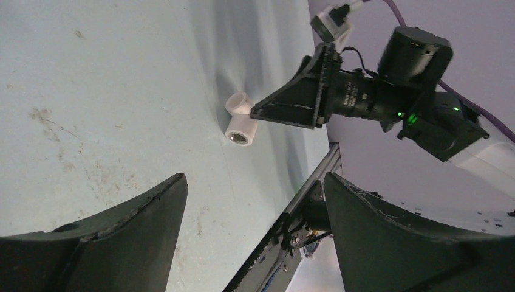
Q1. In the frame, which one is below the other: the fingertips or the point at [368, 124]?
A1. the fingertips

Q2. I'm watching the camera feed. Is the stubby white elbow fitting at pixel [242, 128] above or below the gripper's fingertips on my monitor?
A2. above

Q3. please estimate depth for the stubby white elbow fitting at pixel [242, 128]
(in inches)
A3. 13.6 inches

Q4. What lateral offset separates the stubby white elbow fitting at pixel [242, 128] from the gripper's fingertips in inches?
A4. left 0.8 inches

